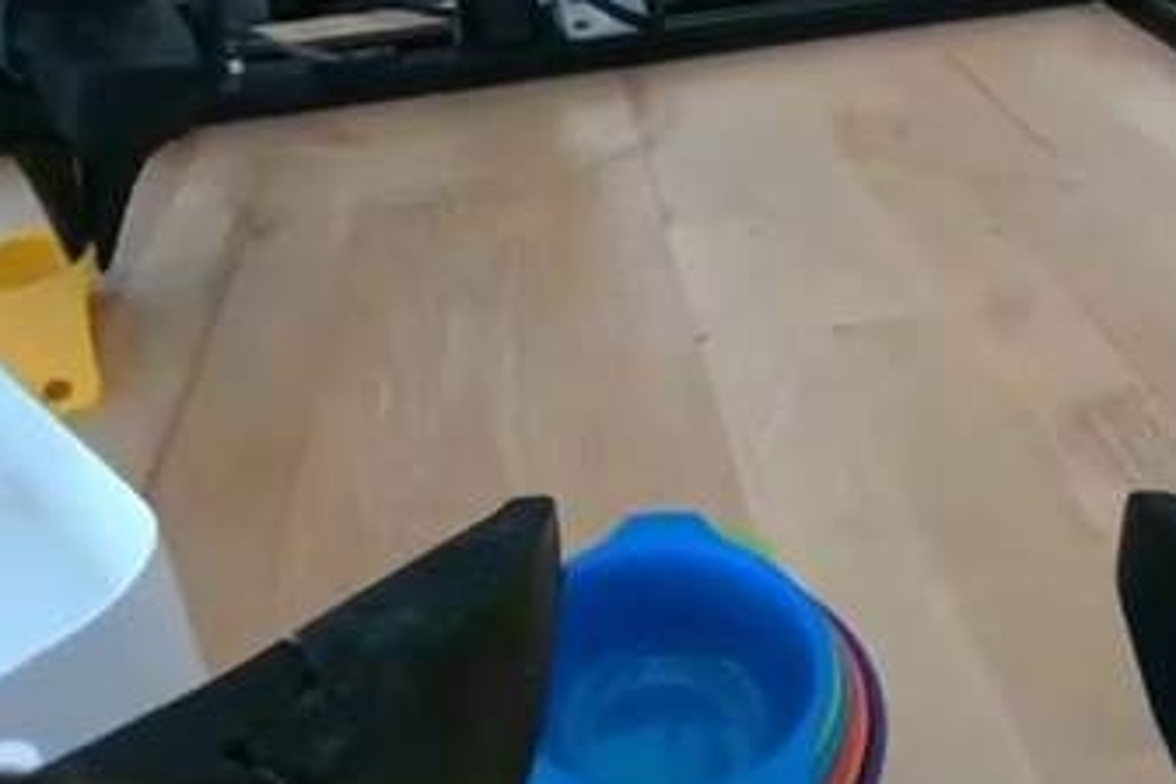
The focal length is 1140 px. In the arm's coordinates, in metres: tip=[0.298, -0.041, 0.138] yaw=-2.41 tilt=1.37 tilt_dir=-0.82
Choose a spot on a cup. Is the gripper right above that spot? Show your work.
Cup: pixel (33, 313)
Going straight down, the gripper lands: below the image
Gap right in the image ≈ -0.300 m
Gap up in the image ≈ 0.304 m
Image right, in the arm's axes = (cos(yaw), sin(yaw)) = (cos(-2.41), sin(-2.41)) = (-0.744, -0.668)
Image up, in the arm's axes = (-sin(yaw), cos(yaw)) = (0.668, -0.744)
Move = gap right * image right + gap up * image up = -0.300 * (-0.744, -0.668) + 0.304 * (0.668, -0.744) = (0.426, -0.026) m
Target = tip + move = (0.298, -0.041) + (0.426, -0.026) = (0.724, -0.067) m
Length of the move = sqrt(0.426^2 + (-0.026)^2) = 0.427 m
Lined up (within 0.02 m)? 0.427 >= 0.02, so no
